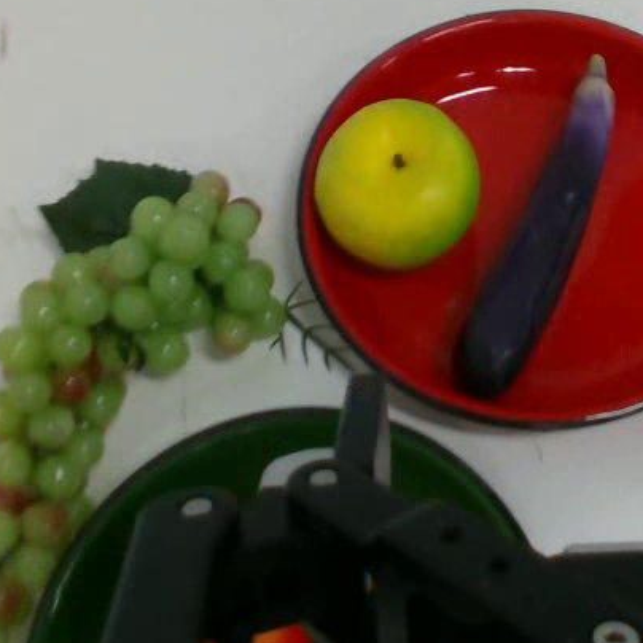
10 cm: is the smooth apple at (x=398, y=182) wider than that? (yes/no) no
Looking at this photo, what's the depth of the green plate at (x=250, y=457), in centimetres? 45.2 cm
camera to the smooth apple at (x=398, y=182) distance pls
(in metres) 0.458 m
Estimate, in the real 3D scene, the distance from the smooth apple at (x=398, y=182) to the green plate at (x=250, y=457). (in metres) 0.147 m
